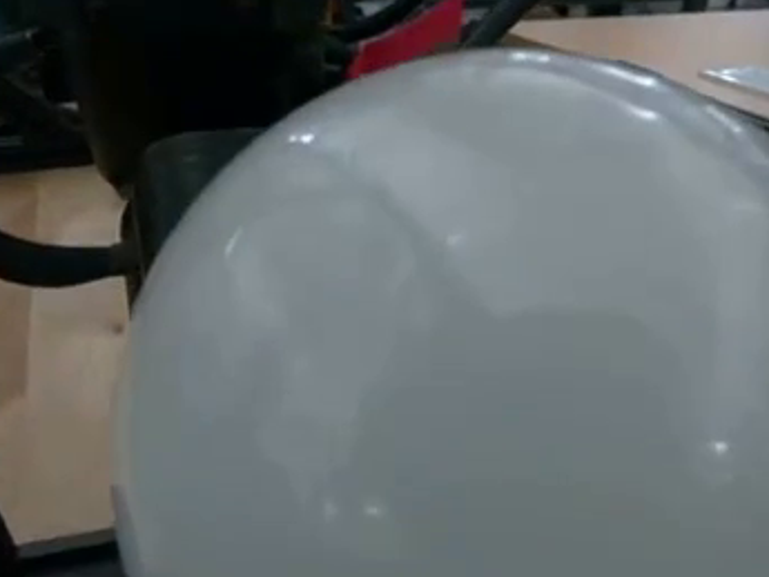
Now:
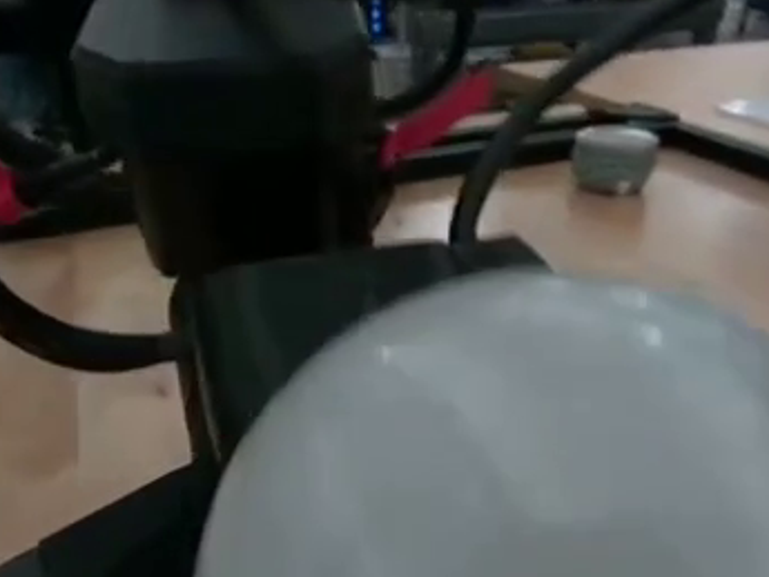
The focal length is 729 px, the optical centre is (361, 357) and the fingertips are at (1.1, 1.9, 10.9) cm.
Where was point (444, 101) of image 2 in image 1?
[414, 25]
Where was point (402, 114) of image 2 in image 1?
[369, 37]
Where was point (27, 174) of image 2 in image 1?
out of view
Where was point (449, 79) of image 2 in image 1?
[420, 2]
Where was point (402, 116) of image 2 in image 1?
[369, 39]
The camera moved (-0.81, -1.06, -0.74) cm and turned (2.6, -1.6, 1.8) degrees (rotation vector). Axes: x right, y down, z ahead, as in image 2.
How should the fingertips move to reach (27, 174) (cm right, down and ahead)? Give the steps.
In image 1: out of view, so can't triangulate
Depth ≈ 15.6 cm
Right of the camera = (x − centre x) × depth ÷ focal length = (27 − 361) × 15.6 ÷ 729 = -7.1 cm
Down from the camera = (y − centre y) × depth ÷ focal length = (174 − 357) × 15.6 ÷ 729 = -3.9 cm
Offset = (right, down, depth) − fingertips = (-7.1, -3.9, 15.6) − (1.1, 1.9, 10.9) = (-8.2, -5.8, 4.7) cm
Between the fingers? no
